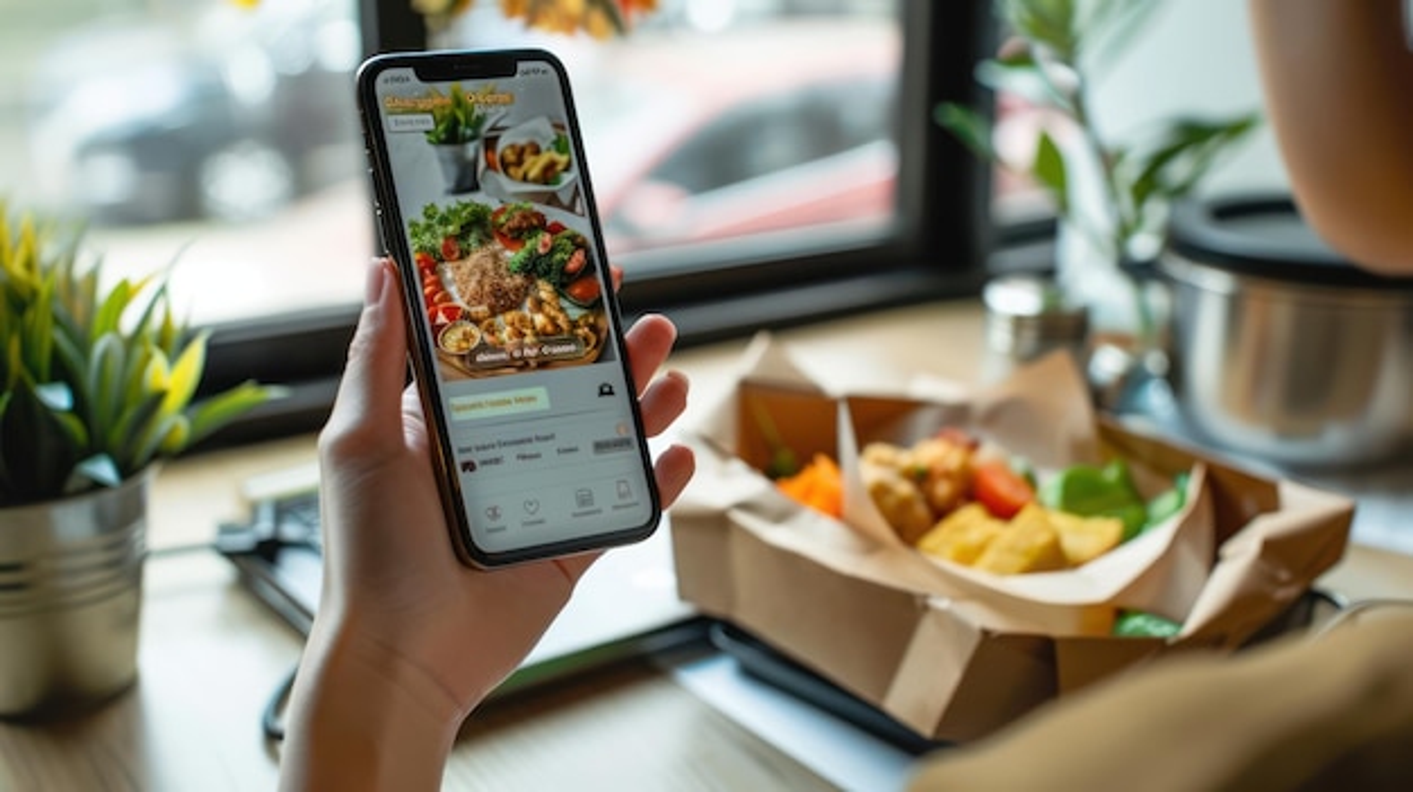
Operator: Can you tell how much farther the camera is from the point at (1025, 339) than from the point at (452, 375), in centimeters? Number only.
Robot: 30.3
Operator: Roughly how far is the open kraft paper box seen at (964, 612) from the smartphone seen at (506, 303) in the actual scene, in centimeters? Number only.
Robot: 16.3
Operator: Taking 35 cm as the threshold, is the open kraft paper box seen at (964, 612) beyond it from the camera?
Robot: yes
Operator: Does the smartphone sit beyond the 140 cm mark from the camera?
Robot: no
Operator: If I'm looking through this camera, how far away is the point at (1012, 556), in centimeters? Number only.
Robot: 66.9
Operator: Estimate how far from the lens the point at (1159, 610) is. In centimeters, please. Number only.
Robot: 64.6
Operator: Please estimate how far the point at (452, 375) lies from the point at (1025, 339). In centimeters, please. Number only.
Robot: 37.0
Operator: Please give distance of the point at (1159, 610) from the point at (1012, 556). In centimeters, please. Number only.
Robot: 5.0
